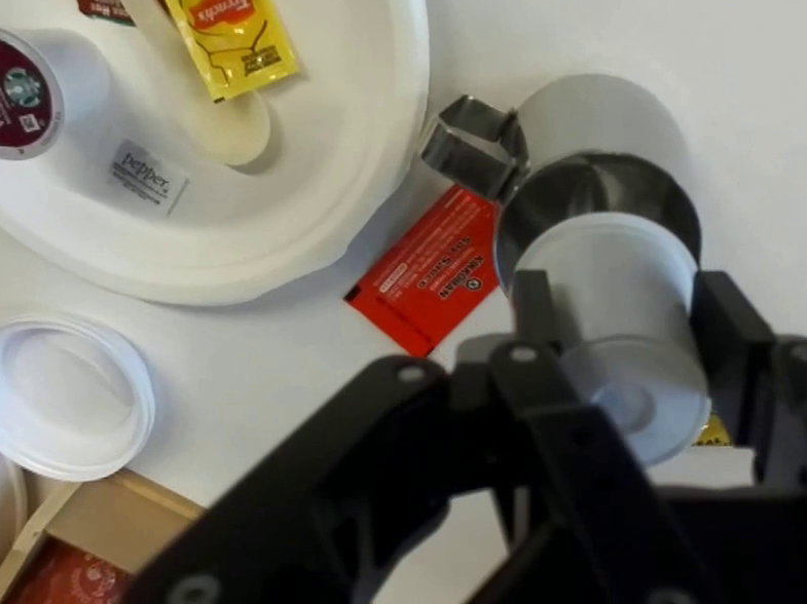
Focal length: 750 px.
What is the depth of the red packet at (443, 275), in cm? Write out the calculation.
Real size ≈ 4.7 cm
Edges: (404, 236), (475, 306)
Size in pixels = √((475 − 404)² + (306 − 236)²) = 100 px
Distance from the camera = focal length × real size ÷ size in pixels = 750 × 4.7 ÷ 100 = 35.2 cm
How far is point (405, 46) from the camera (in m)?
0.282
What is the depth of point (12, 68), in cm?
27.4
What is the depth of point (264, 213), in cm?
33.4
